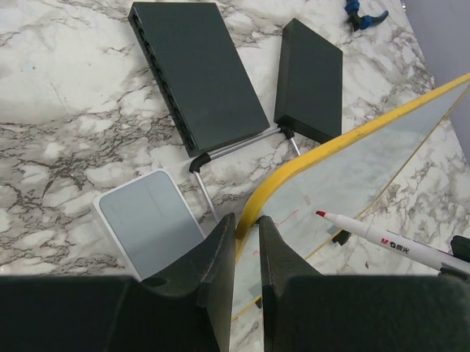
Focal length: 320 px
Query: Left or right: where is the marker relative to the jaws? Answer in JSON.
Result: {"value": "right"}
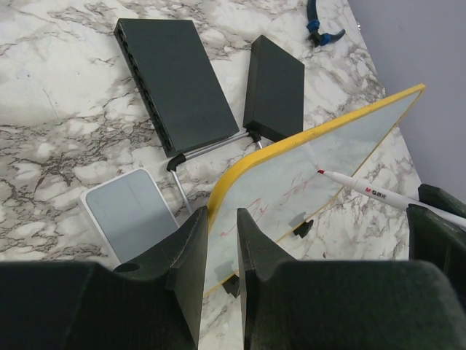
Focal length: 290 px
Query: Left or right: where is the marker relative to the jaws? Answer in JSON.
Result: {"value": "right"}
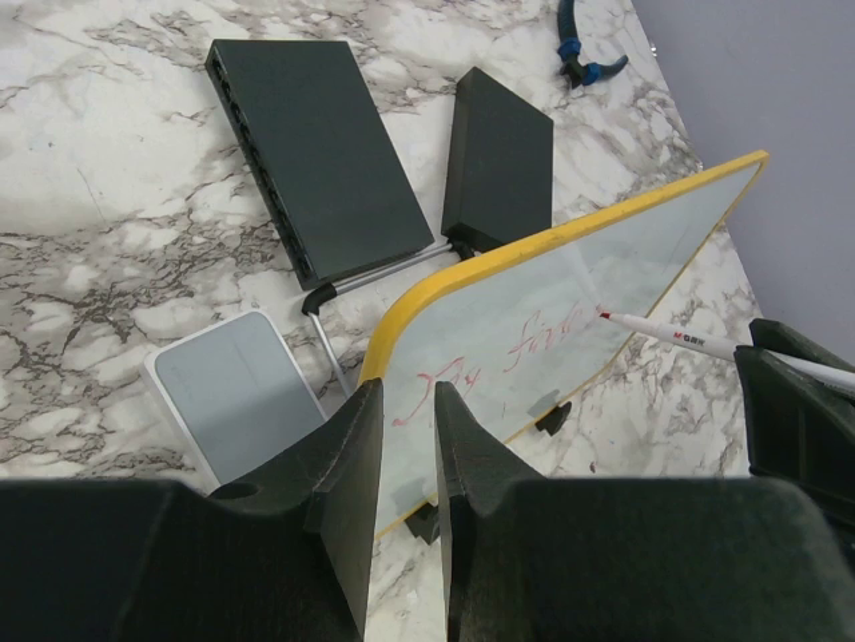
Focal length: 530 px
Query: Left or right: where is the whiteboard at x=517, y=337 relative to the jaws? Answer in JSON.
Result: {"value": "right"}
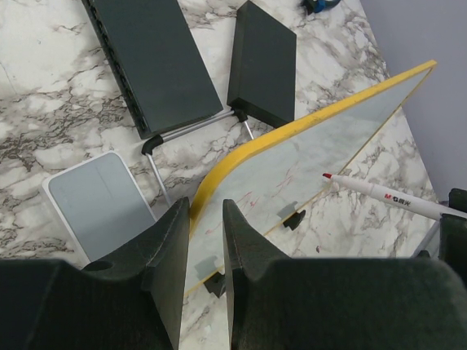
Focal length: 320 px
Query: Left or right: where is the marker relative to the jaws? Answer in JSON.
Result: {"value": "right"}
